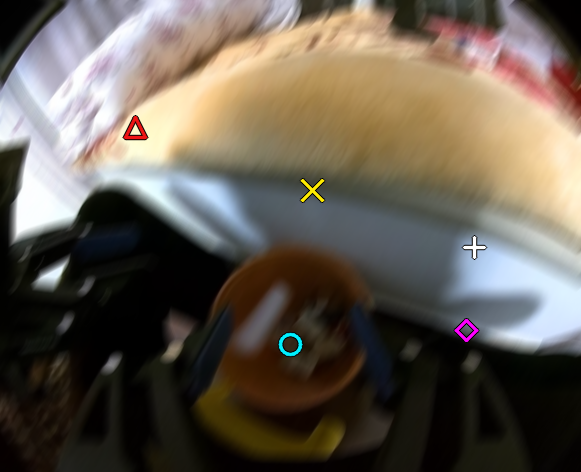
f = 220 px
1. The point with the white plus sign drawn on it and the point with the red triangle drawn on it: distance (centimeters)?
Close to 39.3 centimetres.
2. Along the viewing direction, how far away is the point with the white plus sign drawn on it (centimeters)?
Depth: 14.5 centimetres.
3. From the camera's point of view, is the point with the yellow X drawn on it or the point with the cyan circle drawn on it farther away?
The farther one is the point with the cyan circle drawn on it.
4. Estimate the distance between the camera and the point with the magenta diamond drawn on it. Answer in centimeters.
Close to 33.4 centimetres.
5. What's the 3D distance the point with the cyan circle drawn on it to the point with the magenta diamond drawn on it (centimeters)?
39.5 centimetres or so.
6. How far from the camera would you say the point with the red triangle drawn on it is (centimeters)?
The point with the red triangle drawn on it sits about 20.0 centimetres away.
